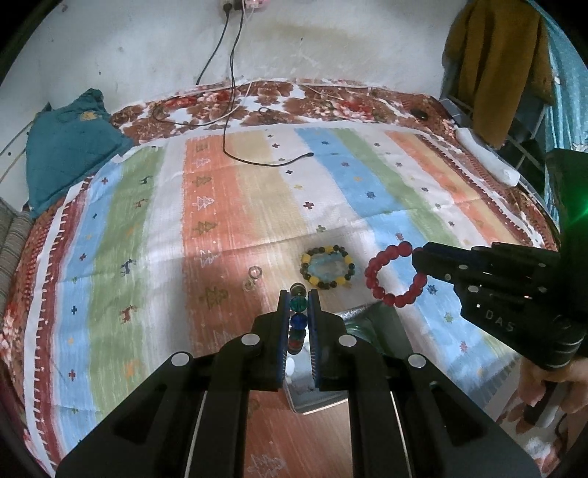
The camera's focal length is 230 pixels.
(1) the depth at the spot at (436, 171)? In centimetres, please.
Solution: About 58.9 cm.
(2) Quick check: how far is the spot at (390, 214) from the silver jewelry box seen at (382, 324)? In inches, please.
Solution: About 9.6 in.
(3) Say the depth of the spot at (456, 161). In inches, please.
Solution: About 27.3 in.
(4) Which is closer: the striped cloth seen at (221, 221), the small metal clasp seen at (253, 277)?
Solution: The small metal clasp.
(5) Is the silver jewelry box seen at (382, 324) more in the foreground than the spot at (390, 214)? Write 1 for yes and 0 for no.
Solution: 1
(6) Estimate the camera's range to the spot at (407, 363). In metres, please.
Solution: About 0.063 m.
